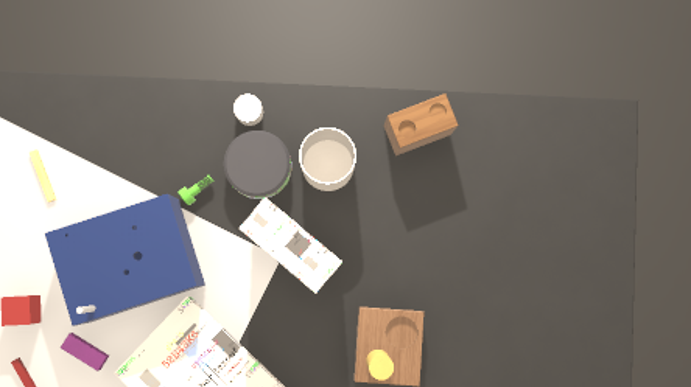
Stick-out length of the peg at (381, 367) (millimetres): 64
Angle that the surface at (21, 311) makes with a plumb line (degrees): 89
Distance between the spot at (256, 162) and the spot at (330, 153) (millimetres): 100
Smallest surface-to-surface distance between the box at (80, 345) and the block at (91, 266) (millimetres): 22
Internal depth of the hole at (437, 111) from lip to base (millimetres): 3
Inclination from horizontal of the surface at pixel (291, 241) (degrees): 0
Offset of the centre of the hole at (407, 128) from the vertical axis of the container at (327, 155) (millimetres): 104
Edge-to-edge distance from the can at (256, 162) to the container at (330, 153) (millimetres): 13
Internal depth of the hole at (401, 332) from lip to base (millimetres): 6
